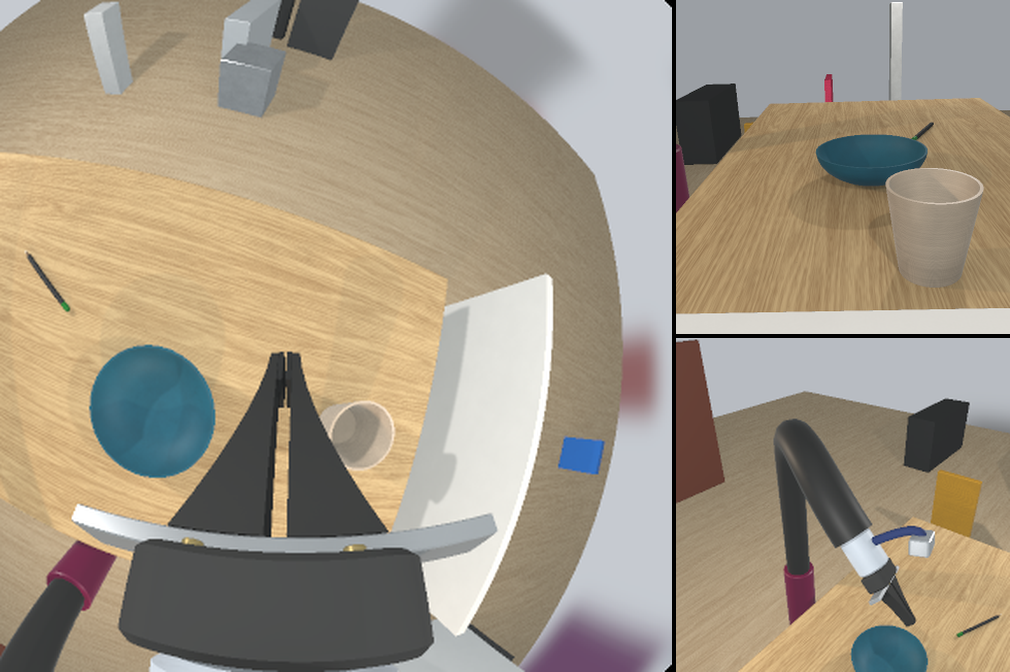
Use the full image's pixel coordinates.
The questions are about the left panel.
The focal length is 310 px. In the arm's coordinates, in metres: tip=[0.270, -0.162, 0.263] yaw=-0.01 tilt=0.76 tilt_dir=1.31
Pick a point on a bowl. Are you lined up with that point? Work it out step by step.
Bowl: at (153, 411)
Where the gripper would land, going straight down: (246, 370)
Gap right in the picture ~ -0.128 m
Gap up in the picture ~ -0.060 m
Picture right, in the arm's axes = (cos(yaw), sin(yaw)) = (cos(-0.01), sin(-0.01)) = (1.000, -0.010)
Picture up, in the arm's axes = (-sin(yaw), cos(yaw)) = (0.010, 1.000)
Move = gap right * picture right + gap up * picture up = -0.128 * (1.000, -0.010) + (-0.060) * (0.010, 1.000) = (-0.129, -0.059) m
Goal = tip + move = (0.270, -0.162) + (-0.129, -0.059) = (0.141, -0.221) m
Length of the move = sqrt((-0.129)**2 + (-0.059)**2) = 0.142 m
Lined up (within 0.02 m)? 0.142 >= 0.02, so no
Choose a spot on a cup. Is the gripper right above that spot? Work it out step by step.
Cup: at (359, 432)
Where the gripper would land, going straight down: (246, 370)
Gap right in the picture ~ 0.161 m
Gap up in the picture ~ -0.090 m
Picture right, in the arm's axes = (cos(yaw), sin(yaw)) = (cos(-0.01), sin(-0.01)) = (1.000, -0.010)
Picture up, in the arm's axes = (-sin(yaw), cos(yaw)) = (0.010, 1.000)
Move = gap right * picture right + gap up * picture up = 0.161 * (1.000, -0.010) + (-0.090) * (0.010, 1.000) = (0.160, -0.092) m
Goal = tip + move = (0.270, -0.162) + (0.160, -0.092) = (0.430, -0.254) m
Length of the move = sqrt(0.160**2 + (-0.092)**2) = 0.185 m
Lined up (within 0.02 m)? 0.185 >= 0.02, so no
